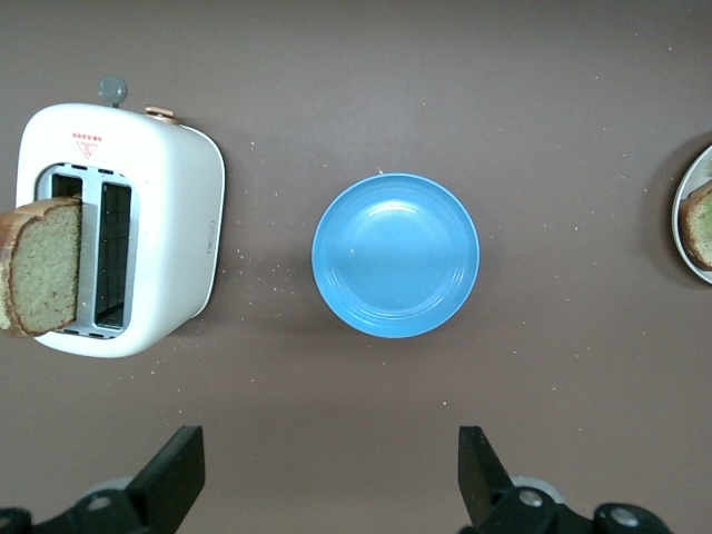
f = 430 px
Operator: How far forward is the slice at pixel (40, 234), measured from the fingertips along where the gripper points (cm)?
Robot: 16.6cm
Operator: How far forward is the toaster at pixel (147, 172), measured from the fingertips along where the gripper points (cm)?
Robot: 20.4cm
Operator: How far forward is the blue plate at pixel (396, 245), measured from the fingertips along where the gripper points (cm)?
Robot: 36.8cm
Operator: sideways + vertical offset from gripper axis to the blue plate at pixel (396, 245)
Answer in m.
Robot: right: 0.054m / up: 0.062m
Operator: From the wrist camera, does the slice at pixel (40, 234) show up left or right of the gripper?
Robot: left
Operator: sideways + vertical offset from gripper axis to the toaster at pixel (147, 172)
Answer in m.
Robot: left: 0.167m / up: 0.127m
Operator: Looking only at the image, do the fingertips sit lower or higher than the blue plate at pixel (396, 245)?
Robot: lower
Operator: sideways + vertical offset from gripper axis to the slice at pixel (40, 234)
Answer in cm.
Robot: left: 23.1cm / up: 7.6cm
